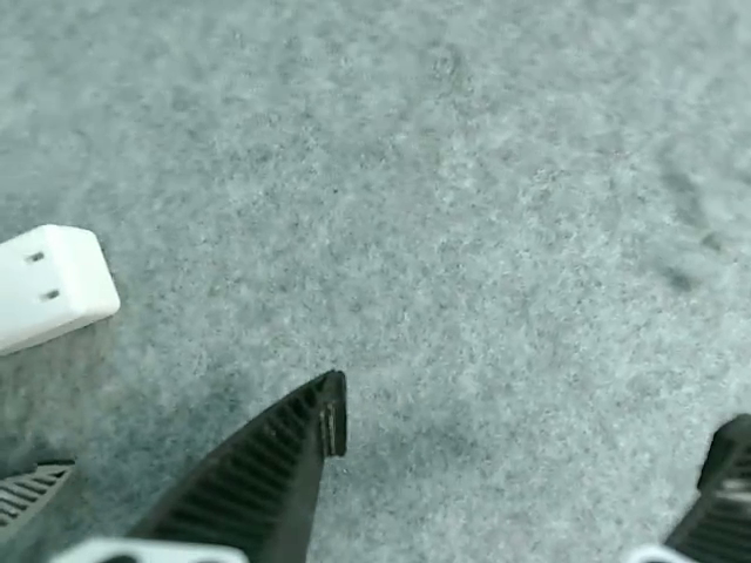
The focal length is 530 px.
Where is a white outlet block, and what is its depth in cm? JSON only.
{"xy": [53, 283], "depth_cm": 15.1}
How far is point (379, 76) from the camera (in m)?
0.187
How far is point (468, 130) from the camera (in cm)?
18.5
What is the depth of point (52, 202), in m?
0.179
